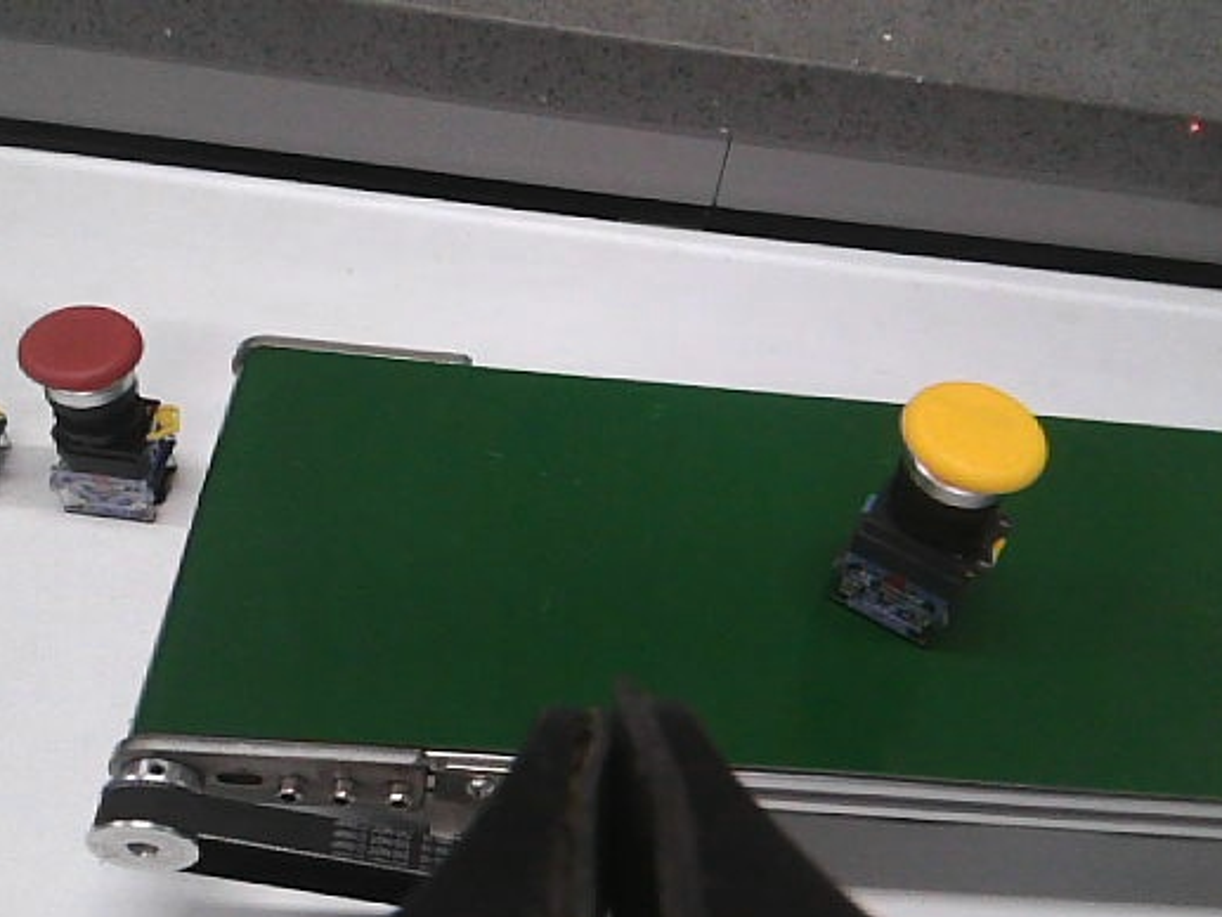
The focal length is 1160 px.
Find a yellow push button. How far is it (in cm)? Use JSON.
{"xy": [967, 431], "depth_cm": 31.1}
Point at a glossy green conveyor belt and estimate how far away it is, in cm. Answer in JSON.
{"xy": [438, 554], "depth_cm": 35.3}
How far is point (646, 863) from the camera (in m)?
0.096
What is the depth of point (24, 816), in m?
0.354
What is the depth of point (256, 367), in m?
0.392
